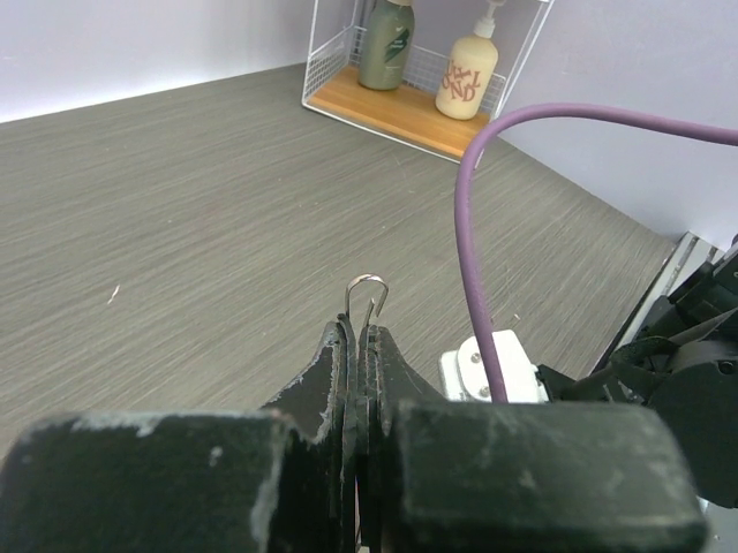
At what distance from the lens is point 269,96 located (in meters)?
0.738

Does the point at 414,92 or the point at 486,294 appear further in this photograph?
the point at 414,92

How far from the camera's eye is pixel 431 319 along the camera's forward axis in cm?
48.5

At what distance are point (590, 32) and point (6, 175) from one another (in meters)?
0.809

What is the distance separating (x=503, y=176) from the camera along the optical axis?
725 mm

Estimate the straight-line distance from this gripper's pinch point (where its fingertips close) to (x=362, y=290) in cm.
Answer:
34.3

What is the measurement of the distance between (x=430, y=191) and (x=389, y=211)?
3.51 inches

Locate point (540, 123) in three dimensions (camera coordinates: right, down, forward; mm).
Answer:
(300, -274, 793)

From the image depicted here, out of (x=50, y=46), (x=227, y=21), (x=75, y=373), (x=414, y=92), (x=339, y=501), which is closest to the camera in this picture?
(x=339, y=501)

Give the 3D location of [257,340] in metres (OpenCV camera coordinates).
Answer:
(-0.105, 0.057, 0.422)

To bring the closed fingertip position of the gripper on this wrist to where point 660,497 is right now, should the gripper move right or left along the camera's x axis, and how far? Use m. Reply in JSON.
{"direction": "right", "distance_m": 0.023}

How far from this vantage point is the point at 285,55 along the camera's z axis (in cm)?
83.9

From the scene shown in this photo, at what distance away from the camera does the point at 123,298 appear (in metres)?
0.421

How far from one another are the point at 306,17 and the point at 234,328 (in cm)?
66.0

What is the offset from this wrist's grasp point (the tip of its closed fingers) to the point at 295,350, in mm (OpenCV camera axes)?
(-66, 49, 274)

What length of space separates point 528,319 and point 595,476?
20.20 inches

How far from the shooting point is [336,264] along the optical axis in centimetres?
50.9

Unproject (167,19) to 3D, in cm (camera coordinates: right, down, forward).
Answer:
(-29.4, -37.8, 65.0)

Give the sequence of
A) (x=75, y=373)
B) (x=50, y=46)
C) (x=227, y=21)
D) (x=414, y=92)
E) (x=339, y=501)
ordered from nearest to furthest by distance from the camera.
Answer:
(x=339, y=501) → (x=75, y=373) → (x=50, y=46) → (x=227, y=21) → (x=414, y=92)

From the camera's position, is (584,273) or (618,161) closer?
(584,273)

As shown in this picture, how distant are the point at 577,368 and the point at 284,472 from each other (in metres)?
0.511

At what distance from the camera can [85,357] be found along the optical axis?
37.5cm

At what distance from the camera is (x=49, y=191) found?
0.491 m

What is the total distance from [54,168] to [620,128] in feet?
2.622

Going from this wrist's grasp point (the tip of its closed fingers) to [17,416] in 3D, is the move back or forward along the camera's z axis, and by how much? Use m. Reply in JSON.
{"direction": "forward", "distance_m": 0.184}

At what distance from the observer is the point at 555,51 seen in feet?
2.396

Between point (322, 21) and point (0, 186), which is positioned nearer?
point (0, 186)
